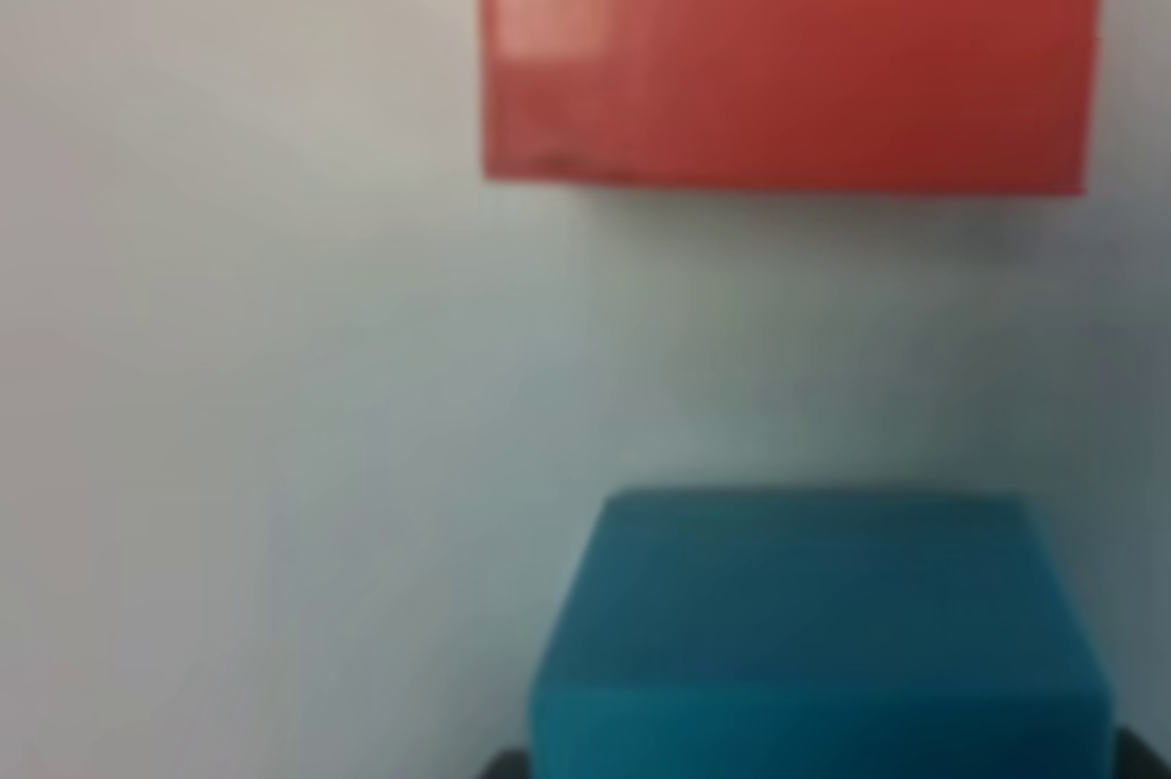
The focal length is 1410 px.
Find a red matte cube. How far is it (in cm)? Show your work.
Location: (792, 34)
Edge pixels: (482, 42), (1097, 42)
Size in pixels = 1097 − 482 = 615 px
Actual size ≈ 4.2 cm
Distance from the camera = focal length × actual size / size in pixels = 1410 × 4.2 / 615 = 9.6 cm
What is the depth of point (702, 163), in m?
0.10
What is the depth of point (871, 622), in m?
0.11
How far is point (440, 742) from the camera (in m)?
0.14
